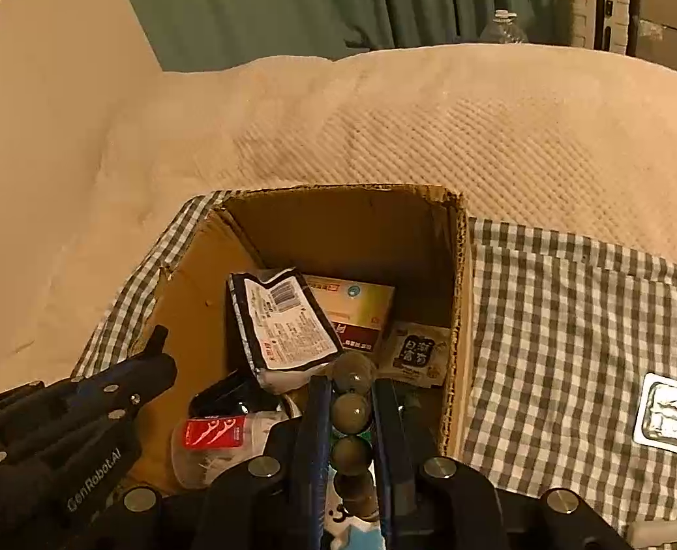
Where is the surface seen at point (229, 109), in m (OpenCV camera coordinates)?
(-0.197, -0.295, 0.659)

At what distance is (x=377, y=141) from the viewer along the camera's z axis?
0.51m

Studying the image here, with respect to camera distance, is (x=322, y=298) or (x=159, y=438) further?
(x=322, y=298)

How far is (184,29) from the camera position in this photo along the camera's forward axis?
1.04 m

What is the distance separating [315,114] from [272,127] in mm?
72

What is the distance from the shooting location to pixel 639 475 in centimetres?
24.2

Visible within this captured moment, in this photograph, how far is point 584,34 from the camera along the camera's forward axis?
1357 millimetres

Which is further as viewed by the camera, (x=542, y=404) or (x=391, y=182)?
(x=391, y=182)

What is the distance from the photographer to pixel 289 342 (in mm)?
348

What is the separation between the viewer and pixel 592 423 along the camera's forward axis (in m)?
0.29

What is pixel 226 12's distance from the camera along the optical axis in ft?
3.87

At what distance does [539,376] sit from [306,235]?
25.1 centimetres

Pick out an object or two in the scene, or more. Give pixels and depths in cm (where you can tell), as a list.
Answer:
- brown bead bracelet (353, 412)
- checked cloth (579, 331): 33.2 cm
- open cardboard box (458, 265): 24.6 cm
- cream blanket (481, 135): 45.4 cm

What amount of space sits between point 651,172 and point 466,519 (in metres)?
0.50

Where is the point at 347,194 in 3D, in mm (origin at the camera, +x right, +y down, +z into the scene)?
(7, -64, 314)

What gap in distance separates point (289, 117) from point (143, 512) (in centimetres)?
60.3

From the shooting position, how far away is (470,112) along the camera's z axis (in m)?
0.47

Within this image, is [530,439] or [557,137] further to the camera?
[557,137]
